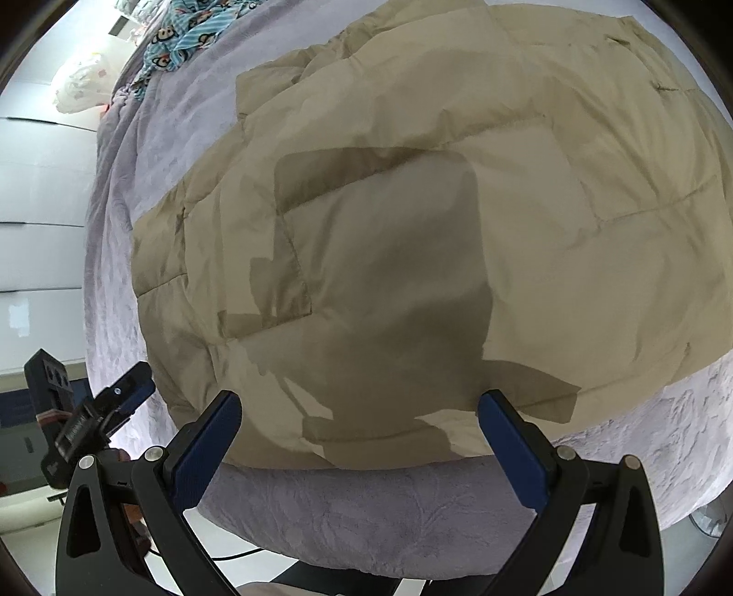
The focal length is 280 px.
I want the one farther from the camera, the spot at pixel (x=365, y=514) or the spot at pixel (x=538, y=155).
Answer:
the spot at pixel (x=365, y=514)
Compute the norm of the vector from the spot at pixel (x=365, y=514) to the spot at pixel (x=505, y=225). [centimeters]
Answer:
17.4 cm
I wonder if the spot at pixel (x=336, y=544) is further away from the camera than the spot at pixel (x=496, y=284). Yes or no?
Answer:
yes
